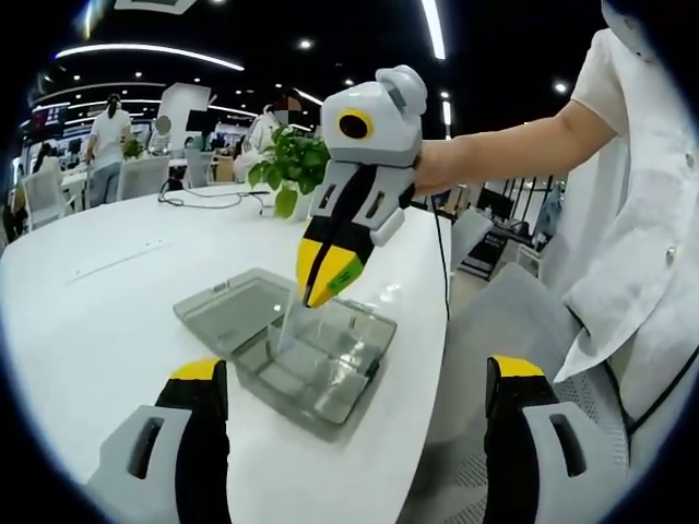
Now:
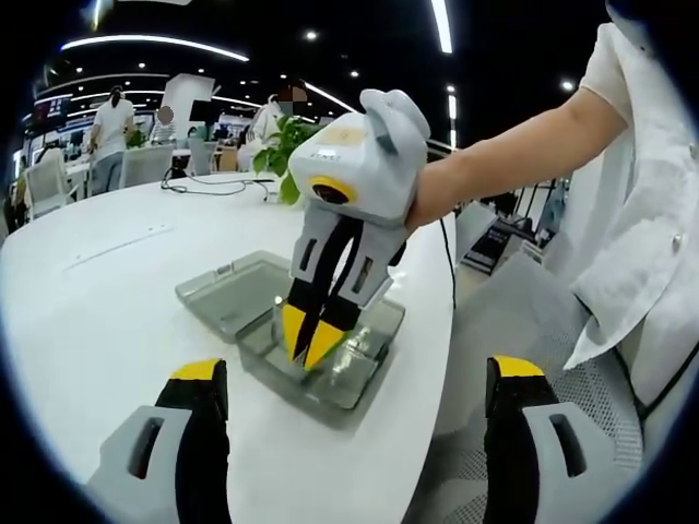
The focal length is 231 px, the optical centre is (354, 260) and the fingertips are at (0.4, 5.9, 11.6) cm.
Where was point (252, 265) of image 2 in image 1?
[248, 283]
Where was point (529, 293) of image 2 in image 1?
[522, 303]
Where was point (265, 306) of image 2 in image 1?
[260, 324]
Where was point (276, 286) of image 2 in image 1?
[271, 302]
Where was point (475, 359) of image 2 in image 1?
[467, 371]
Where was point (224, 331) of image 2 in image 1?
[220, 348]
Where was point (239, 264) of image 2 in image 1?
[235, 282]
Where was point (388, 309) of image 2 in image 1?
[380, 324]
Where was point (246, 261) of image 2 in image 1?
[241, 278]
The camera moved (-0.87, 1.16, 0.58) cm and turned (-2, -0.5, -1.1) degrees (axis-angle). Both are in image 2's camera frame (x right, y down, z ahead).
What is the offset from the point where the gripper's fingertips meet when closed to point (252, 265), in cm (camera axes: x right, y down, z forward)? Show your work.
Same point in image 1: (248, 283)
Lens distortion: small
With the camera's turn undone = (248, 283) rotated by (2, 0.5, 1.1) degrees = (250, 273)
Disparity in y = 273 - 265 = 8 px, too small to triangulate
Depth ≈ 31.3 cm
Right of the camera ≈ -14.8 cm
Down from the camera ≈ 0.7 cm
Offset = (right, down, depth) - fingertips = (-14.8, 0.7, 31.3) - (0.4, 5.9, 11.6) = (-15.2, -5.2, 19.7) cm
Between the fingers? no
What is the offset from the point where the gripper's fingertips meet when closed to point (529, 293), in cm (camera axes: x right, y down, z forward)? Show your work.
Same point in image 1: (522, 303)
Lens distortion: too large to triangulate
Depth ≈ 24.5 cm
Right of the camera ≈ 23.7 cm
Down from the camera ≈ 4.4 cm
Offset = (right, down, depth) - fingertips = (23.7, 4.4, 24.5) - (0.4, 5.9, 11.6) = (23.3, -1.5, 12.9) cm
Between the fingers? no
